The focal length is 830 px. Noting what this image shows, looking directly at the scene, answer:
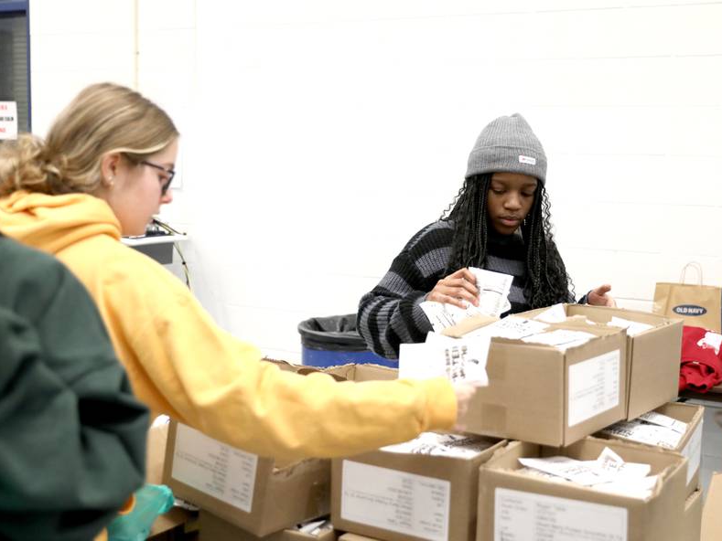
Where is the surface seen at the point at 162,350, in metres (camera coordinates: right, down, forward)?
(-0.27, 0.11, 1.13)

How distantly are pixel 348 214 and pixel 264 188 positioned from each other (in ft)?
1.56

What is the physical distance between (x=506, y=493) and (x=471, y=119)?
8.49 ft

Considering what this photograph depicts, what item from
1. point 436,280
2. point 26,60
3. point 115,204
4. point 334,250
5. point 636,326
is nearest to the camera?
point 115,204

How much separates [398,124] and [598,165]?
36.1 inches

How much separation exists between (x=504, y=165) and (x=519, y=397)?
90cm

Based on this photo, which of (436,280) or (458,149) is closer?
(436,280)

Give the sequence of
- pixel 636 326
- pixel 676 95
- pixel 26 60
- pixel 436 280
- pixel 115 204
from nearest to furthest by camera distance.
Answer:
pixel 115 204, pixel 636 326, pixel 436 280, pixel 676 95, pixel 26 60

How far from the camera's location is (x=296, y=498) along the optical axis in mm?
1492

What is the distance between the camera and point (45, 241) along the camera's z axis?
3.81 ft

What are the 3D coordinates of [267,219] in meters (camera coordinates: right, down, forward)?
(-0.46, -0.25, 4.14)

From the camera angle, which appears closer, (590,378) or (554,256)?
(590,378)

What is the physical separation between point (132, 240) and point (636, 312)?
2.66 metres

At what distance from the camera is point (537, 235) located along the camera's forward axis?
2260mm

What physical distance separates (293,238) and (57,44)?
1799 millimetres

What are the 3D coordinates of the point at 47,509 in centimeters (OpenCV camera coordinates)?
(-27, 21, 72)

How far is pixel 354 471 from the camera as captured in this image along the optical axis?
1.46 metres

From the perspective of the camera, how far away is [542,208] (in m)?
2.32

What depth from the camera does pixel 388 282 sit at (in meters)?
2.21

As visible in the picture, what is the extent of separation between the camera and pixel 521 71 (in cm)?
357

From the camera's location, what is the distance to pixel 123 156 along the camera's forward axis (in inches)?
50.6

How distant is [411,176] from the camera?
3818 mm

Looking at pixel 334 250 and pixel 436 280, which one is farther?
pixel 334 250
